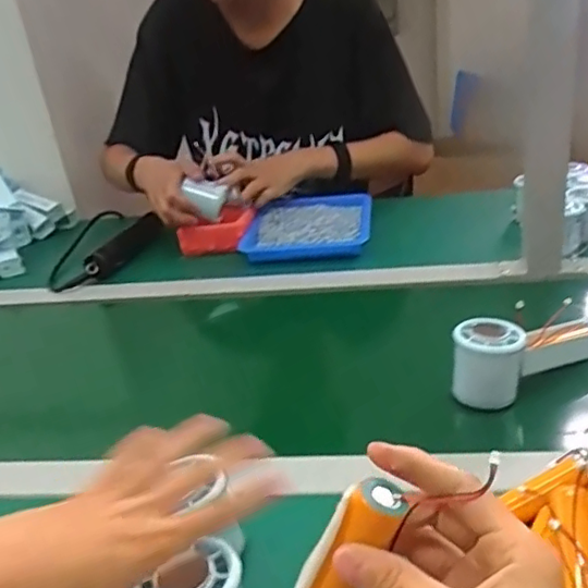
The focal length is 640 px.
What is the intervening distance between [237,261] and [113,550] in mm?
579

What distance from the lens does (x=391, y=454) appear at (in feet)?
0.873

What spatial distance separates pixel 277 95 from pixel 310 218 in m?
0.220

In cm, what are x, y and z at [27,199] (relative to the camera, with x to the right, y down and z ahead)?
(-44.3, -15.7, 108.8)

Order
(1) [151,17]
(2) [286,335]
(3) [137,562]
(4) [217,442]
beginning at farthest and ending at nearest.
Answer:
(2) [286,335]
(1) [151,17]
(4) [217,442]
(3) [137,562]

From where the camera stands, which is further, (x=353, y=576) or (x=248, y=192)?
(x=248, y=192)

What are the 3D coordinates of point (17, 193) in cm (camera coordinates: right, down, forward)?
(-46.9, -17.1, 111.2)

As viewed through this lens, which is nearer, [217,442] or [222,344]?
[217,442]

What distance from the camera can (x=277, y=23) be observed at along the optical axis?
109.1 cm

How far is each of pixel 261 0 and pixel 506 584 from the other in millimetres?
965

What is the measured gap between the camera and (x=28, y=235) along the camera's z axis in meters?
1.072

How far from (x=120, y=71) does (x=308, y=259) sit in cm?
59.3

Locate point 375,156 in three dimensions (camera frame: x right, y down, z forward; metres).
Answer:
(0.135, -0.229, 1.065)

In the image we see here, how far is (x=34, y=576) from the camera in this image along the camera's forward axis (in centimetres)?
27.8

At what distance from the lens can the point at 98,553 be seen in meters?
0.294

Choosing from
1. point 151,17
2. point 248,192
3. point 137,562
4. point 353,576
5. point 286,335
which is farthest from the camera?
point 286,335

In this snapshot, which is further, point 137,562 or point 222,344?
point 222,344

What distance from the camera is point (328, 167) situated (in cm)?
103.5

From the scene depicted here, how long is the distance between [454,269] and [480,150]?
145.4cm

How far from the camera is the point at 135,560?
300mm

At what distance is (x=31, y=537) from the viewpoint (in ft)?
0.935

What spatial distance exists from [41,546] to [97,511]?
3.4 cm

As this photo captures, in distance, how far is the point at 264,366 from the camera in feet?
4.466
